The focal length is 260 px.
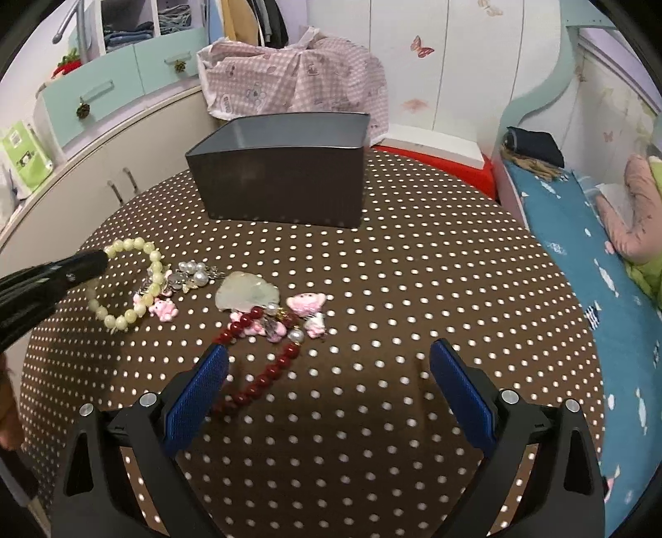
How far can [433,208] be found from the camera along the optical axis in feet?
0.709

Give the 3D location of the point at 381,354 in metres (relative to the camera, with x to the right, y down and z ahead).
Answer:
(0.031, 0.044, 0.135)

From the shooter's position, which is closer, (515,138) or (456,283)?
(456,283)

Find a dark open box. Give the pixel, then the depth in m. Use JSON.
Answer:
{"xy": [286, 169], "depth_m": 0.168}

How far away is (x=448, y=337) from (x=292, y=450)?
0.354ft

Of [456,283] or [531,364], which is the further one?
[456,283]

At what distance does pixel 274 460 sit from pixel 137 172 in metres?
0.914

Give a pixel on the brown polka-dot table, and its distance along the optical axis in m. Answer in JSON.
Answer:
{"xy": [413, 289], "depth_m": 0.161}

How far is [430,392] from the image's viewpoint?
4.66 inches

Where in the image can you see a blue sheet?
(579, 248)

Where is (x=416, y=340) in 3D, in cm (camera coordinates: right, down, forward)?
(5.2, 3.8, 13.8)

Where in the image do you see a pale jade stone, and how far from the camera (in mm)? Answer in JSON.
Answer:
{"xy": [248, 296], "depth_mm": 154}

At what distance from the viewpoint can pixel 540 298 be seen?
0.147 metres

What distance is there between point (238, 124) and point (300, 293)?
18.3 cm

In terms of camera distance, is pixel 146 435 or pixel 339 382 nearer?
pixel 146 435

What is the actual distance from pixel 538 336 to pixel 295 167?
0.209 metres

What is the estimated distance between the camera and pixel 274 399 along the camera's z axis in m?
0.121

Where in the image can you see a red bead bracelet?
[265, 374]

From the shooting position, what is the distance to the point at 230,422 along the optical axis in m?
0.113

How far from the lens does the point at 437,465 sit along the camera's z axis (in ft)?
0.303

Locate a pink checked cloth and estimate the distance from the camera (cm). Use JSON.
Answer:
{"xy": [298, 78], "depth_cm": 60.6}

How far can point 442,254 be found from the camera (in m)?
0.179

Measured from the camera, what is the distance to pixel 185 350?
0.139 meters
